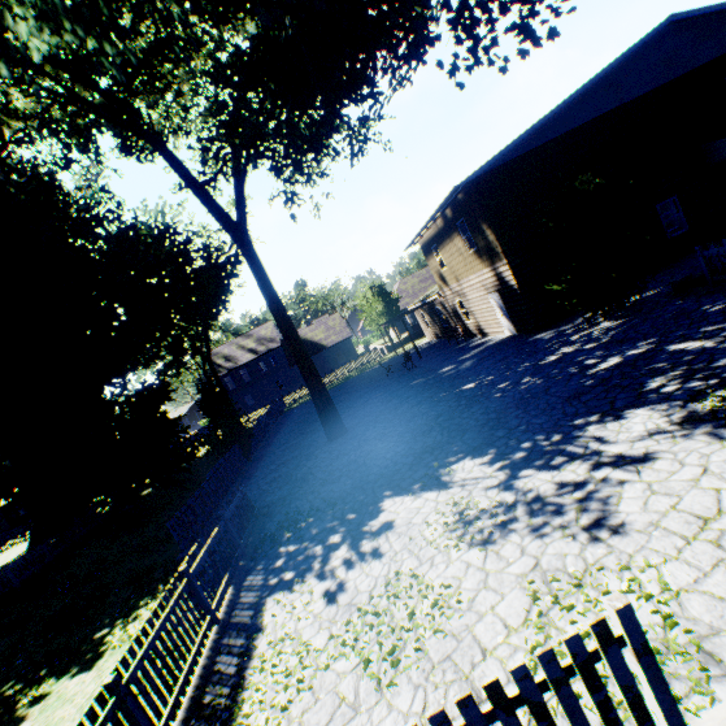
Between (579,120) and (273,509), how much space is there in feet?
63.8

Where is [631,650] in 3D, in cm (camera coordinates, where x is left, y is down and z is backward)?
(-174, 186, -256)

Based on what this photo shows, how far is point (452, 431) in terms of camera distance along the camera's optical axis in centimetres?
1122

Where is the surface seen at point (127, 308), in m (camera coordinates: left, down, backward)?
(16.91, -3.84, -30.53)

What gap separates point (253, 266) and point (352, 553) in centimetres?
1284

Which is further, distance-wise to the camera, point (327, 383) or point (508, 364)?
point (327, 383)

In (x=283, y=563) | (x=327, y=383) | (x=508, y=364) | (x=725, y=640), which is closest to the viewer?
(x=725, y=640)

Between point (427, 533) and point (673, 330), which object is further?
point (673, 330)

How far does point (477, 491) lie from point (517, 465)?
940mm

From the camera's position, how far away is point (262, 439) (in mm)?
27029

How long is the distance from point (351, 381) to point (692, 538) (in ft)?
105

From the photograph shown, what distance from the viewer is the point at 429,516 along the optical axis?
7482 mm

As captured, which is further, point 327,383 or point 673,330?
point 327,383

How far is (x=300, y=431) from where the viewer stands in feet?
77.3

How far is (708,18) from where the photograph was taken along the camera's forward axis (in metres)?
18.0

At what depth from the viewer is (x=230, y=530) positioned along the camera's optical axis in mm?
9752

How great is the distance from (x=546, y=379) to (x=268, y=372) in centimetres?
5439

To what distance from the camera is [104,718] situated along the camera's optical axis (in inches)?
176

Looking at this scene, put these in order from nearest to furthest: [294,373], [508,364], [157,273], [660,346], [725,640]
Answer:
[725,640] → [660,346] → [508,364] → [157,273] → [294,373]

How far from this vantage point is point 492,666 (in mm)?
4006

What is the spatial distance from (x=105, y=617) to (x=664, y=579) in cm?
1256

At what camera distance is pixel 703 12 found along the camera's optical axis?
17.4m

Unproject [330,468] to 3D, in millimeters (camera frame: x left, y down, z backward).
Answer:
(1064, 3506, -13591)
